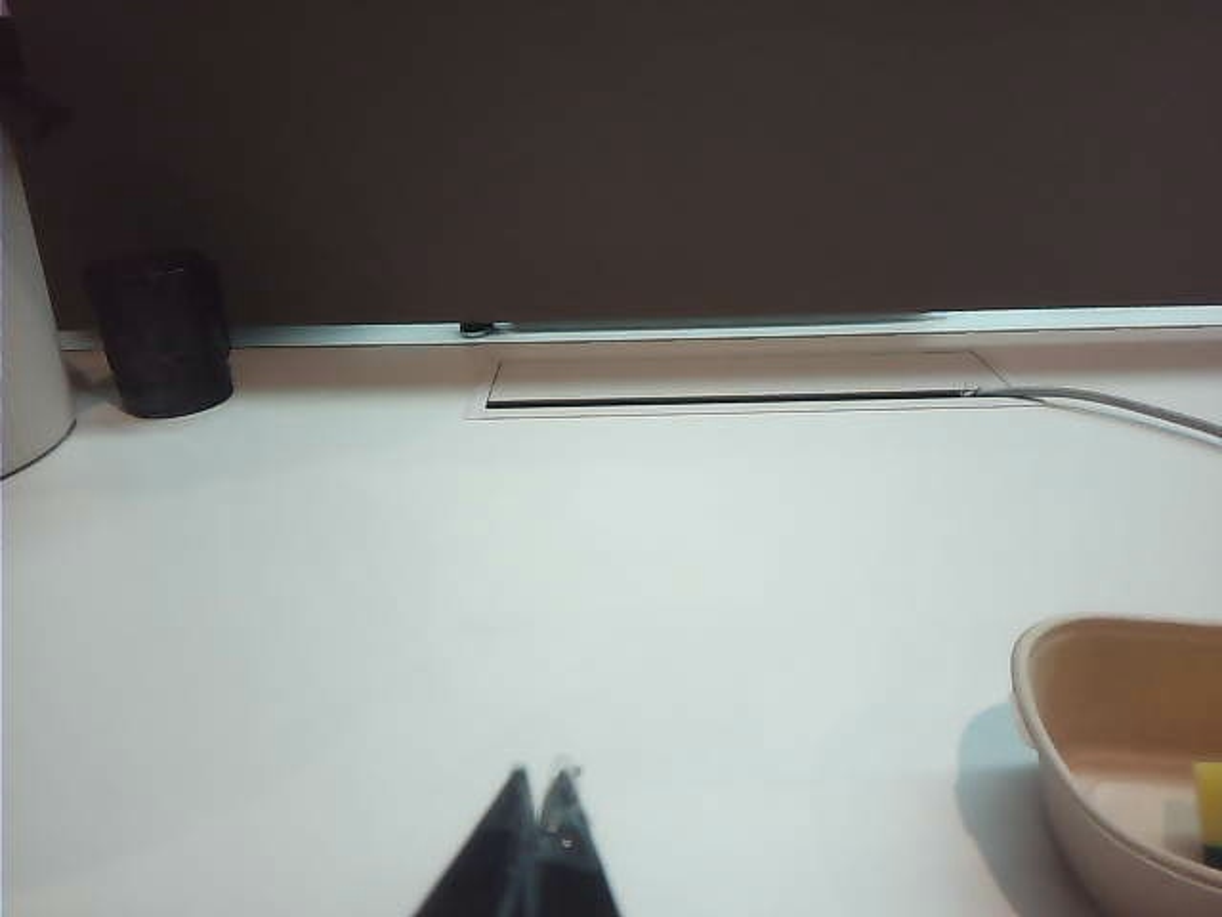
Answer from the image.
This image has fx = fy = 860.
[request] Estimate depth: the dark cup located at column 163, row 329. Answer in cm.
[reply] 57.5 centimeters
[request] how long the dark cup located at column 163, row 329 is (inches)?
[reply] 4.3 inches
